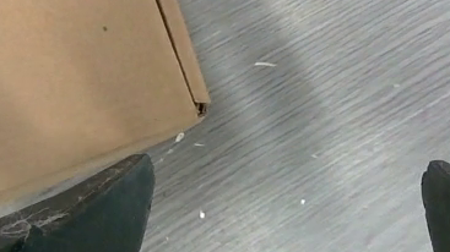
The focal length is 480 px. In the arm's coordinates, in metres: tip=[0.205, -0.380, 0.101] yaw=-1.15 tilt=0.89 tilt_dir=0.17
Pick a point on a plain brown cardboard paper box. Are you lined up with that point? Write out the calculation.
Plain brown cardboard paper box: pixel (48, 66)
Spot straight below the gripper: (233, 139)
Error right in the image ~ -0.069 m
Error up in the image ~ 0.029 m
Image right, in the arm's axes = (cos(yaw), sin(yaw)) = (cos(-1.15), sin(-1.15)) = (0.408, -0.913)
Image up, in the arm's axes = (-sin(yaw), cos(yaw)) = (0.913, 0.408)
Move = error right * image right + error up * image up = -0.069 * (0.408, -0.913) + 0.029 * (0.913, 0.408) = (-0.002, 0.075) m
Target = tip + move = (0.205, -0.380) + (-0.002, 0.075) = (0.203, -0.305) m
Distance to move = sqrt((-0.002)**2 + 0.075**2) = 0.075 m
Lined up (within 0.02 m)? 0.075 >= 0.02, so no
